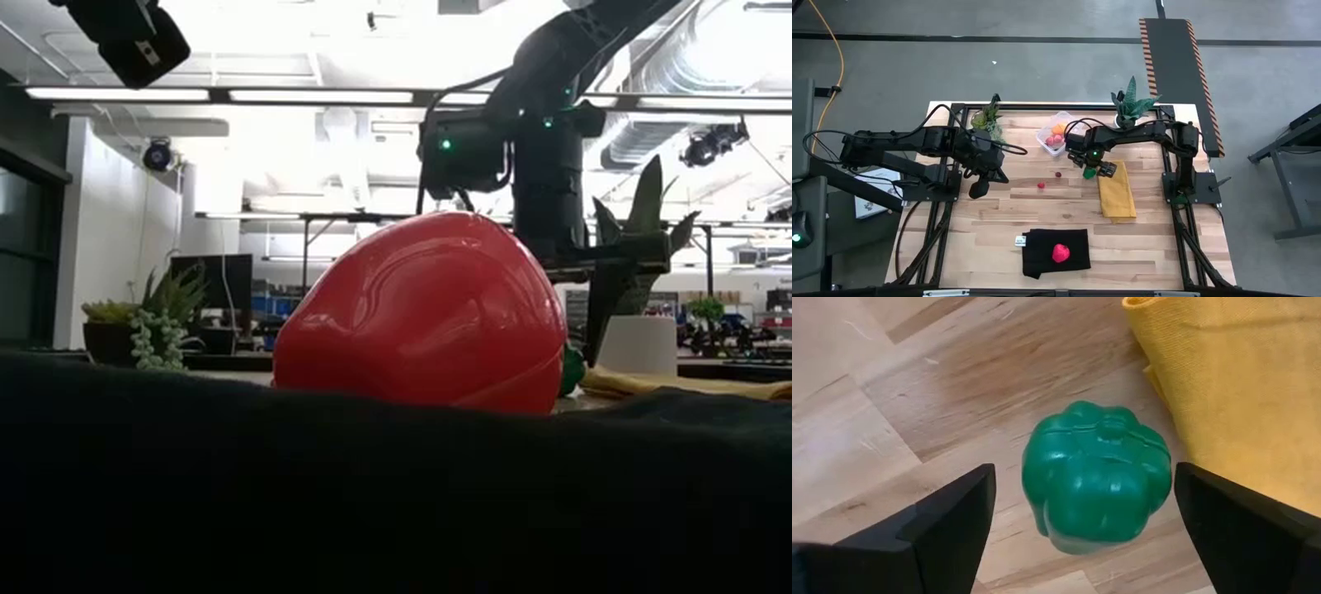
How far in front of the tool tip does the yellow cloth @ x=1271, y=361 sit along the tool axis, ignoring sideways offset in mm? 6
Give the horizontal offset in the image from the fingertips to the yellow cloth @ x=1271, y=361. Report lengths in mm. right 57
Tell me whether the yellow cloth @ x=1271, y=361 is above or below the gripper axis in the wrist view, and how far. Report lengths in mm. up 38
